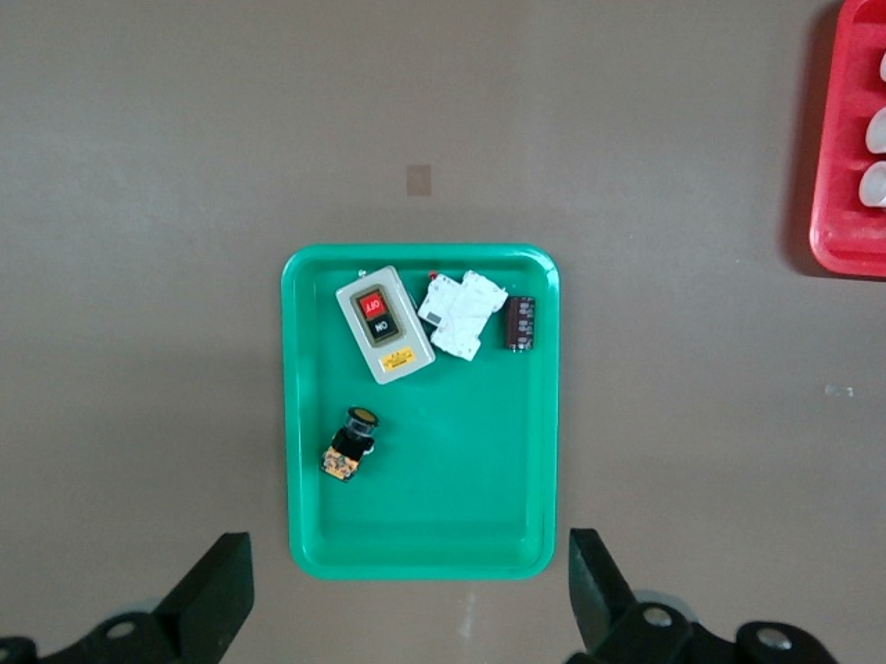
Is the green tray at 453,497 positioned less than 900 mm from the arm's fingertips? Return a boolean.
true
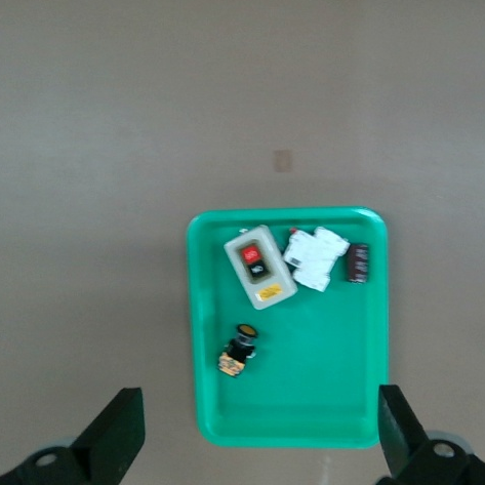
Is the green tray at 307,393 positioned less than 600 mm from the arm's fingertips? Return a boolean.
true
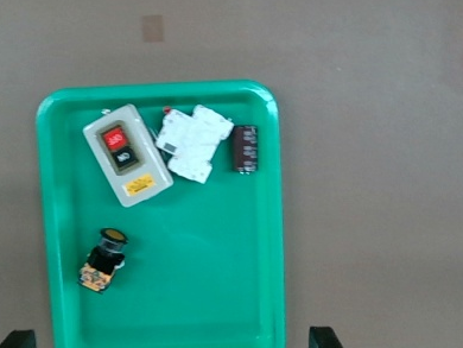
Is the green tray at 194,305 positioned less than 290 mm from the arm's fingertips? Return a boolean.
false
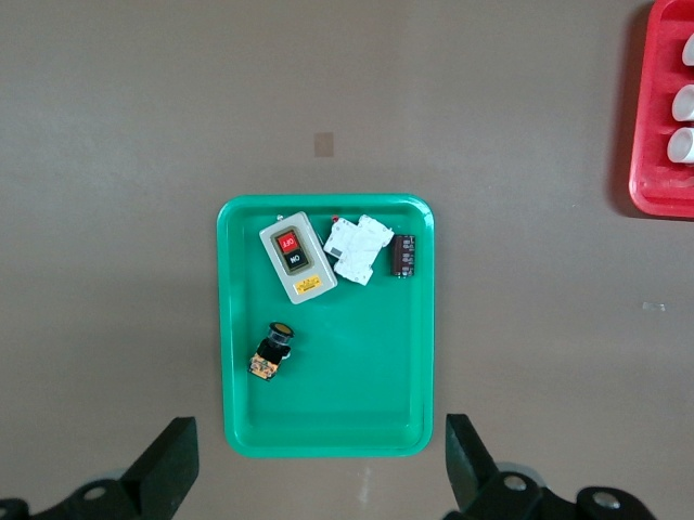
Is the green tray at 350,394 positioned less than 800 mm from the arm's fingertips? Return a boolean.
true
